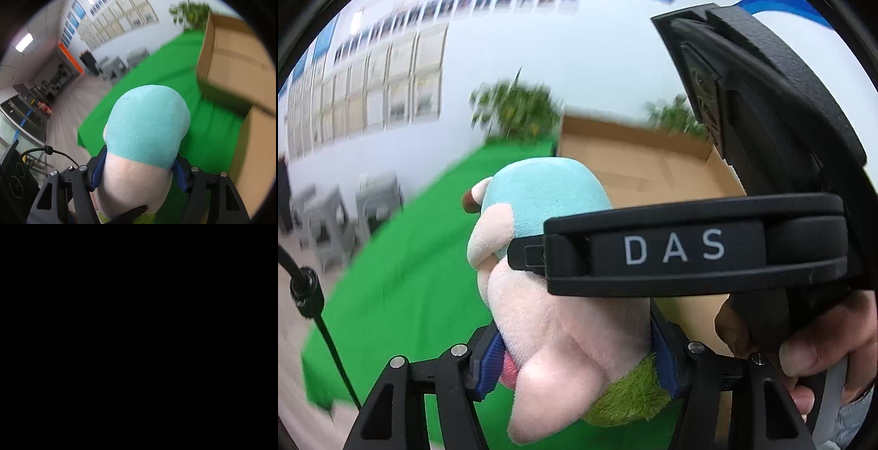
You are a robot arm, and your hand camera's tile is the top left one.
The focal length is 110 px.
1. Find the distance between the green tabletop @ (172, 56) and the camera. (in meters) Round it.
0.41 meters
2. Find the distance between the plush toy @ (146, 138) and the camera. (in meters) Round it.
0.08 meters
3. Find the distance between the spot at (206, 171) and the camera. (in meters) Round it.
0.15 meters
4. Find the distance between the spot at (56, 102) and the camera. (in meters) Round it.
4.67 meters
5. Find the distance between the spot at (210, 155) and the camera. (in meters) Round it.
0.16 meters
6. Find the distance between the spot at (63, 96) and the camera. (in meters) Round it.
4.40 meters
